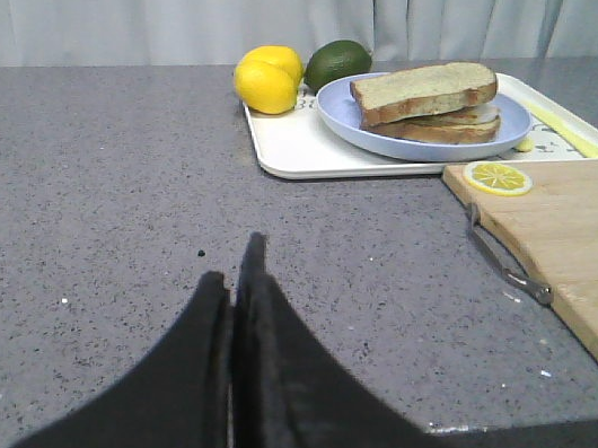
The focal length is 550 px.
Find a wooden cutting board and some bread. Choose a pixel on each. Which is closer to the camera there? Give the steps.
Wooden cutting board: at (550, 226), depth ≈ 43.7 cm
Bread: at (424, 90), depth ≈ 56.7 cm
Compare the depths: 43.7 < 56.7
Answer: wooden cutting board
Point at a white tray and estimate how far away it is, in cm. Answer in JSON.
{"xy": [296, 149], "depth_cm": 58.6}
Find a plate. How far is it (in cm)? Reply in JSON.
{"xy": [515, 128], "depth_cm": 58.3}
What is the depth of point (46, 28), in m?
0.79
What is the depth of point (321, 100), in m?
0.63
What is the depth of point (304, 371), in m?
0.08
